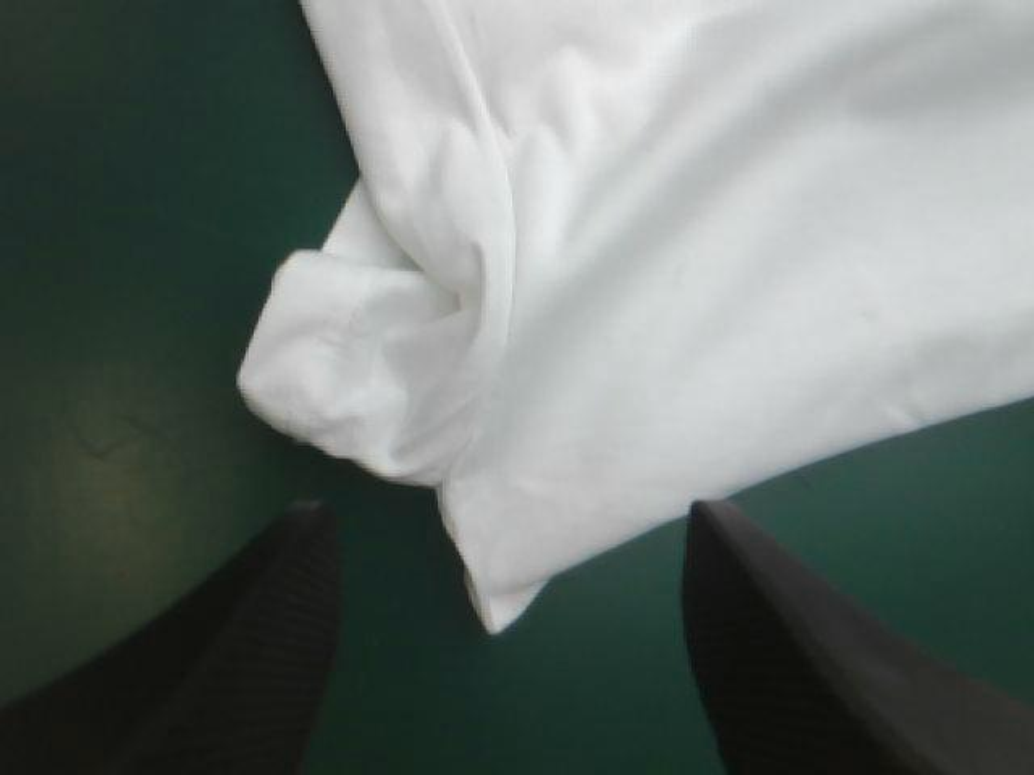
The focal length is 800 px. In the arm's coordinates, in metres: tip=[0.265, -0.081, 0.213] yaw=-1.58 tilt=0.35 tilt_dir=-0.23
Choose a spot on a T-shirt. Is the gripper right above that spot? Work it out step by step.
T-shirt: at (679, 242)
Where the gripper would land: (481, 440)
Offset right in the picture ≈ 0.064 m
Offset up in the picture ≈ 0.062 m
Picture right, in the arm's axes = (cos(yaw), sin(yaw)) = (cos(-1.58), sin(-1.58)) = (-0.009, -1.000)
Picture up, in the arm's axes = (-sin(yaw), cos(yaw)) = (1.000, -0.009)
Move = offset right × picture right + offset up × picture up = 0.064 × (-0.009, -1.000) + 0.062 × (1.000, -0.009) = (0.061, -0.065) m
Target = tip + move = (0.265, -0.081) + (0.061, -0.065) = (0.326, -0.146) m
Distance to move = √(0.061² + (-0.065)²) = 0.089 m
Lined up (within 0.02 m)? 0.089 ≥ 0.02, so no
